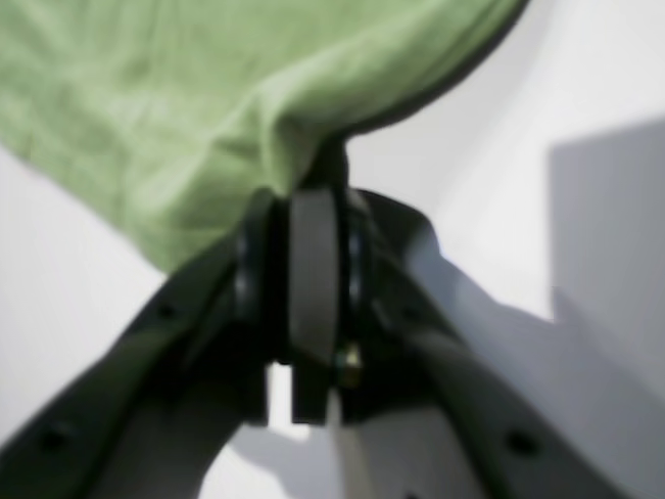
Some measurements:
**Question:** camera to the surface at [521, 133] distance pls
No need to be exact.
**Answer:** The surface at [521, 133] sits about 10 centimetres away.

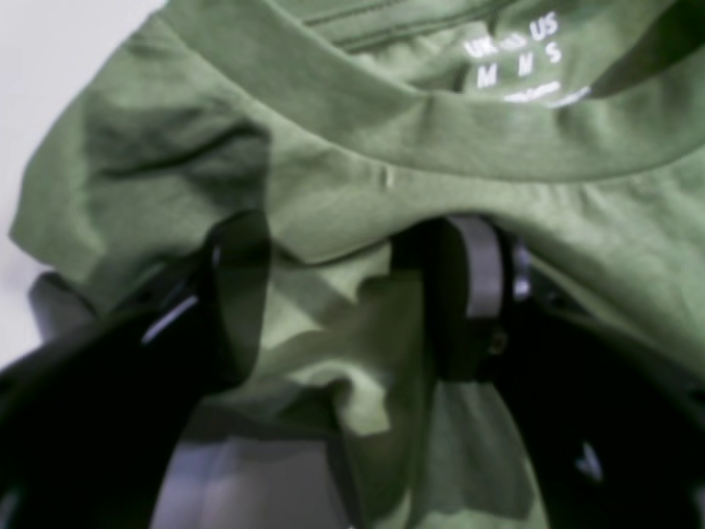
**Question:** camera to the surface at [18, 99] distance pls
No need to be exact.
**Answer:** The surface at [18, 99] sits about 10 centimetres away.

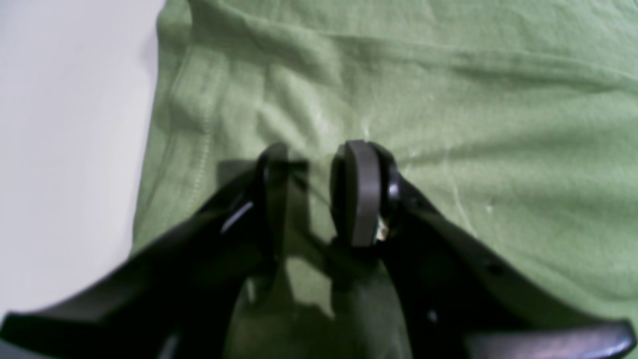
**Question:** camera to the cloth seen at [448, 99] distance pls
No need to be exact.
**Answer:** The cloth seen at [448, 99] sits about 13 centimetres away.

